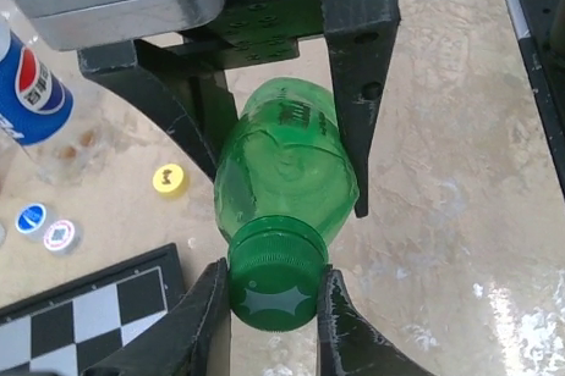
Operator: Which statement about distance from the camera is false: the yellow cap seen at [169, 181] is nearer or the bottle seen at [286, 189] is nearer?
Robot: the yellow cap is nearer
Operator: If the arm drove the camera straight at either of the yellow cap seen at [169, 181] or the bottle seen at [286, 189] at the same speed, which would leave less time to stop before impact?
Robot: the bottle
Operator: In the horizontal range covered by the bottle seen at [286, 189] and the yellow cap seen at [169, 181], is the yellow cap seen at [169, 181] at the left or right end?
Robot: left
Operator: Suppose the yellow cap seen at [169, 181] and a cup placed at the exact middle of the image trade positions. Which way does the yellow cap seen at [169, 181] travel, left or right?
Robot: right
